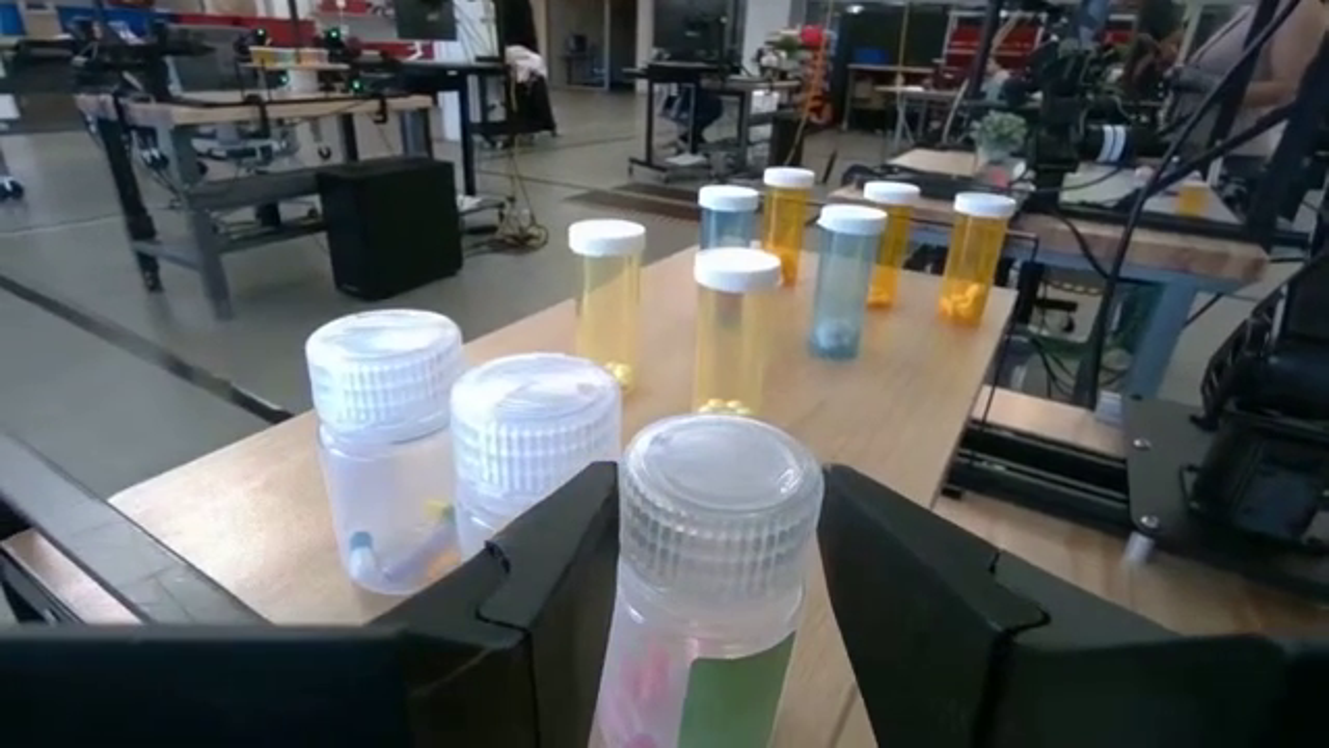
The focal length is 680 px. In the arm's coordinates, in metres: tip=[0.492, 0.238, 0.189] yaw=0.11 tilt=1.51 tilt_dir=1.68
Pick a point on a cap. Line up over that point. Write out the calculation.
Cap: at (721, 487)
Where the gripper would land: (730, 496)
Gap right in the image ≈ -0.002 m
Gap up in the image ≈ -0.007 m
Image right, in the arm's axes = (cos(yaw), sin(yaw)) = (cos(0.11), sin(0.11)) = (0.994, 0.110)
Image up, in the arm's axes = (-sin(yaw), cos(yaw)) = (-0.110, 0.994)
Move = gap right × image right + gap up × image up = -0.002 × (0.994, 0.110) + (-0.007) × (-0.110, 0.994) = (-0.001, -0.007) m
Goal = tip + move = (0.492, 0.238) + (-0.001, -0.007) = (0.491, 0.231) m
Distance to move = √((-0.001)² + (-0.007)²) = 0.007 m
Already lined up (within 0.02 m)? 0.007 < 0.02, so yes
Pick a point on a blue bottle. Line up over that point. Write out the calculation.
Blue bottle: at (852, 225)
Where the gripper would land: (730, 496)
Gap right in the image ≈ 0.063 m
Gap up in the image ≈ 0.180 m
Image right, in the arm's axes = (cos(yaw), sin(yaw)) = (cos(0.11), sin(0.11)) = (0.994, 0.110)
Image up, in the arm's axes = (-sin(yaw), cos(yaw)) = (-0.110, 0.994)
Move = gap right × image right + gap up × image up = 0.063 × (0.994, 0.110) + 0.180 × (-0.110, 0.994) = (0.043, 0.186) m
Goal = tip + move = (0.492, 0.238) + (0.043, 0.186) = (0.535, 0.424) m
Distance to move = √(0.043² + 0.186²) = 0.191 m
Already lined up (within 0.02 m)? 0.191 ≥ 0.02, so no
